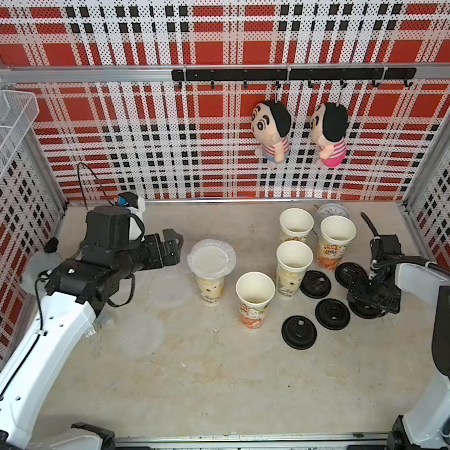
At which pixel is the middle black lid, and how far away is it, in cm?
(332, 315), 95.4 cm
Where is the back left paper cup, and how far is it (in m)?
(295, 222), 0.990 m
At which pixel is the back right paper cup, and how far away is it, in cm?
(337, 231), 97.8 cm
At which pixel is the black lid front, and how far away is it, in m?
(300, 332), 0.924 m
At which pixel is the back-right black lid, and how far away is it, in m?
(348, 275), 1.029 m
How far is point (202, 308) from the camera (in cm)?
98.5
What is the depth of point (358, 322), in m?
0.959
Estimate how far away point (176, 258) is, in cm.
68.1
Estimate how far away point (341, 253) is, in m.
0.972
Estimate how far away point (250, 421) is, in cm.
81.4
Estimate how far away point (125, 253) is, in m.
0.626
